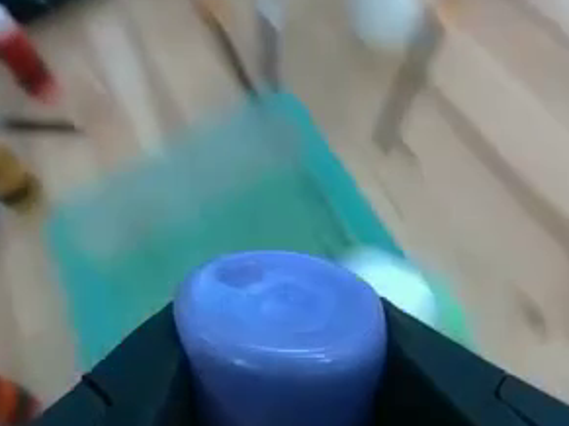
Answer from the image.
[request] what is distance of the spot at (241, 237) to the camera
Answer in cm.
[reply] Approximately 44.7cm
[request] which is deeper the purple bottle at (276, 387) or the spot at (94, 98)
[reply] The spot at (94, 98)
[request] Between the spot at (288, 188) and the spot at (552, 260), which is at greater depth?
[reply] The spot at (288, 188)
[request] Depth to the spot at (440, 233), please. Answer in cm.
[reply] Approximately 41.1cm
